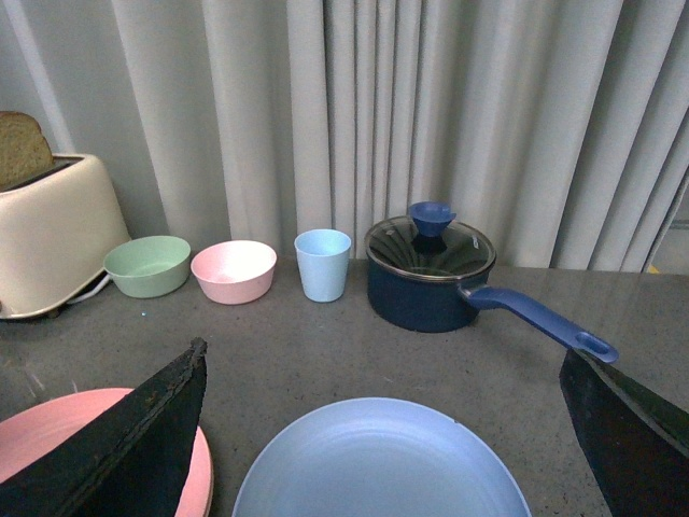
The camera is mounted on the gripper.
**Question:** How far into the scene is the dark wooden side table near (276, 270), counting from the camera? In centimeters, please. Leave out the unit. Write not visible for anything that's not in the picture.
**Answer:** not visible

